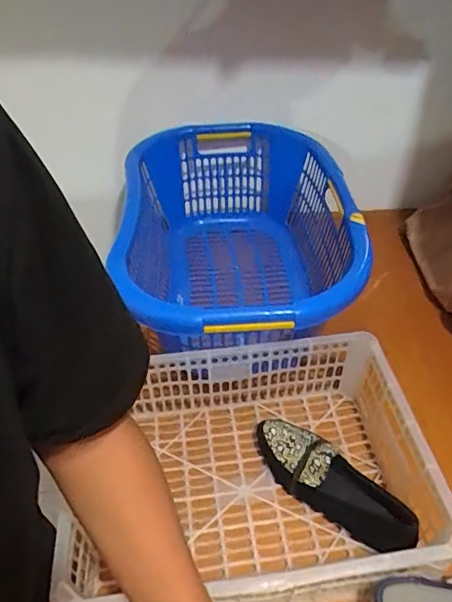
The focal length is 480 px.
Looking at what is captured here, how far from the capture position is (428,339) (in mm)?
909

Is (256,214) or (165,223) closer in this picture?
(165,223)

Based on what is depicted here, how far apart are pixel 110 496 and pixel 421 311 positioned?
727mm

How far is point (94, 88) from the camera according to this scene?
3.952ft

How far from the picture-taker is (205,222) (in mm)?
1122

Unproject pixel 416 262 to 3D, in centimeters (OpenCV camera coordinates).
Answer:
(39.7, -8.0, 99.2)

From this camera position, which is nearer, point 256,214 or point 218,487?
point 218,487

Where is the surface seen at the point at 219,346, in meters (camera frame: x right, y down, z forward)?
(-0.010, 0.067, 0.705)

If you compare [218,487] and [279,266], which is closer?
[218,487]

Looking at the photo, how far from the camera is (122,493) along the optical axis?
1.367ft

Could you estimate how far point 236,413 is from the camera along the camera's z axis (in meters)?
0.78

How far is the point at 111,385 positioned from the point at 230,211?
0.86 metres

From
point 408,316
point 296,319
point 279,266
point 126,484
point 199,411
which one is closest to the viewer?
point 126,484

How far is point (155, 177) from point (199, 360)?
0.53 metres

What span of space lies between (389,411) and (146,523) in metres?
0.37

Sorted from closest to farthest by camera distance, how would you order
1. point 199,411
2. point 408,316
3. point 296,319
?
point 296,319, point 199,411, point 408,316

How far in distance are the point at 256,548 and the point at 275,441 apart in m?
0.14

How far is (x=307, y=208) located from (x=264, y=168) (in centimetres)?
15.1

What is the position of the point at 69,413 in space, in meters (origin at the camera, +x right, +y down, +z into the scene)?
(-0.113, 0.081, 0.345)

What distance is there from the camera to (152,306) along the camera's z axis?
651mm

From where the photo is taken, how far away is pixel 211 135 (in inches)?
41.96

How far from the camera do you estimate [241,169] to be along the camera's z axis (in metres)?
1.13

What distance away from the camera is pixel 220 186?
1.15m
